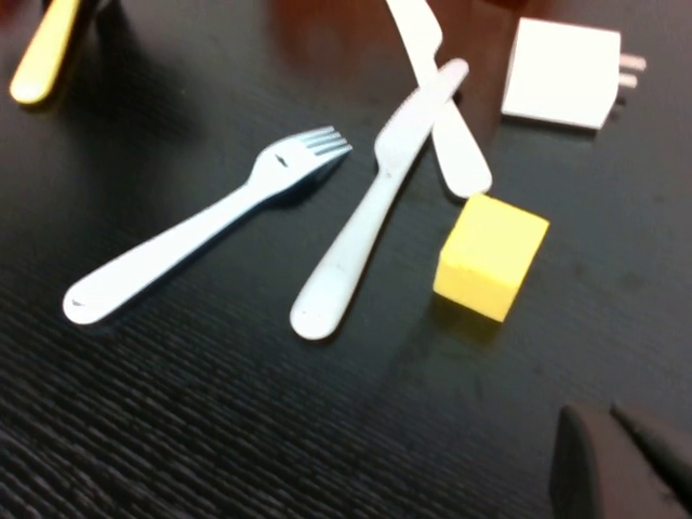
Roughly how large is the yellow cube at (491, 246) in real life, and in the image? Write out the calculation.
Actual size ≈ 4.8 cm
Edges: (463, 305), (511, 205)
Size in pixels = √((511 - 463)² + (305 - 205)²) = 111 px
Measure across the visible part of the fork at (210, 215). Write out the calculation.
Actual size ≈ 15.7 cm
Edges: (64, 314), (335, 131)
Size in pixels = √((335 - 64)² + (314 - 131)²) = 327 px
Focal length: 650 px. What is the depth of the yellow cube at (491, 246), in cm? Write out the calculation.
Depth = focal length × actual size / size in pixels = 650 × 4.8 / 111 = 28.1 cm
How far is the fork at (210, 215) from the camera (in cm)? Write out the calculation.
Depth = focal length × actual size / size in pixels = 650 × 15.7 / 327 = 31.2 cm
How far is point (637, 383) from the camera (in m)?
0.280
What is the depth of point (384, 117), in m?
0.345
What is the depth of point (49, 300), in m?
0.297
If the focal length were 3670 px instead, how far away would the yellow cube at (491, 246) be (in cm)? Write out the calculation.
Depth = focal length × actual size / size in pixels = 3670 × 4.8 / 111 = 158.7 cm
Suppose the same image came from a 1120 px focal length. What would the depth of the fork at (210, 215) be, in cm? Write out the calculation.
Depth = focal length × actual size / size in pixels = 1120 × 15.7 / 327 = 53.8 cm
